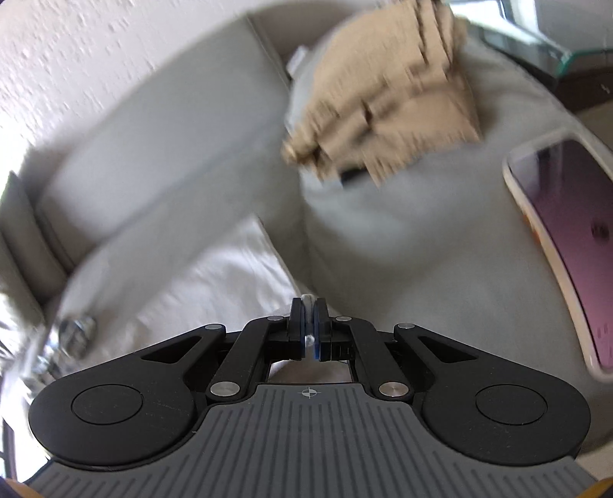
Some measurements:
**Say whether point [482, 181] is located less than 50 centimeters from the camera that shot this.
a: No
b: Yes**
b

**How far is point [279, 202] away from point [300, 226]?
a: 8 centimeters
b: 13 centimeters**
a

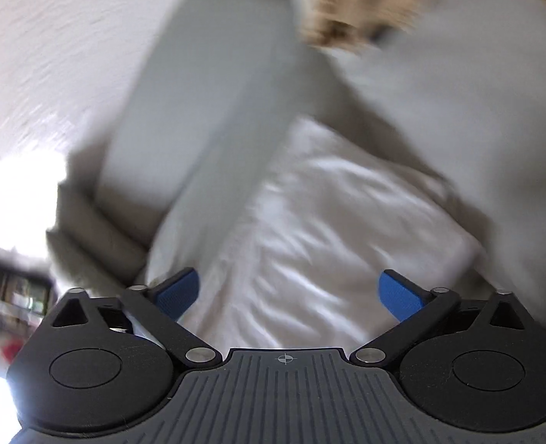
**Say whether point [122, 305] is located less than 4 centimeters from the camera that shot this.
a: Yes
b: No**
b

**How far is point [90, 78] away from point [244, 361]?
a: 134 centimeters
b: 85 centimeters
c: 210 centimeters**
b

